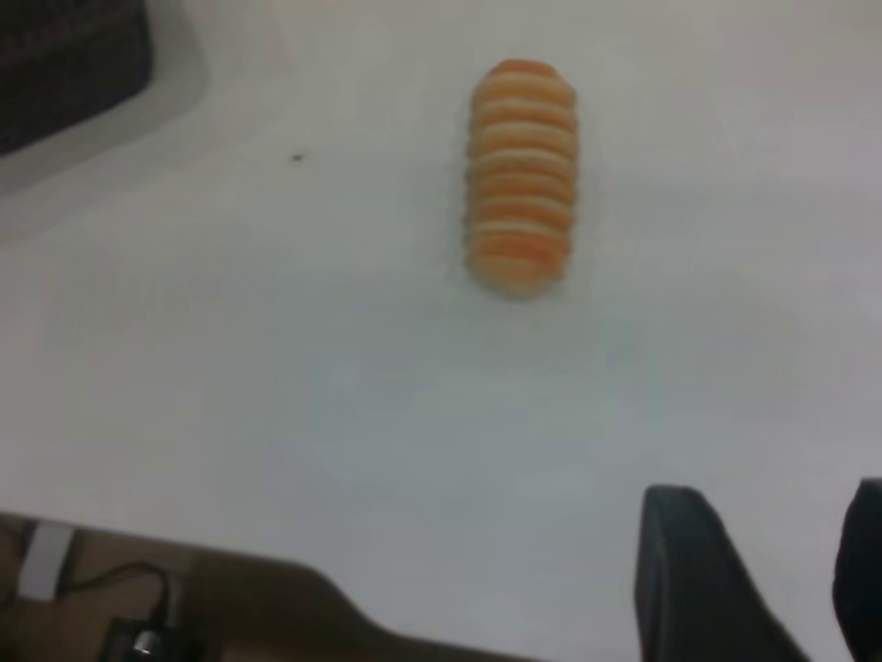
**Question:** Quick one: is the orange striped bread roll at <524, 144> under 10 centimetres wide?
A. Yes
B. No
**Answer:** A

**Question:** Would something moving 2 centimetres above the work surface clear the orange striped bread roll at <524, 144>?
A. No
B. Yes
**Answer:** A

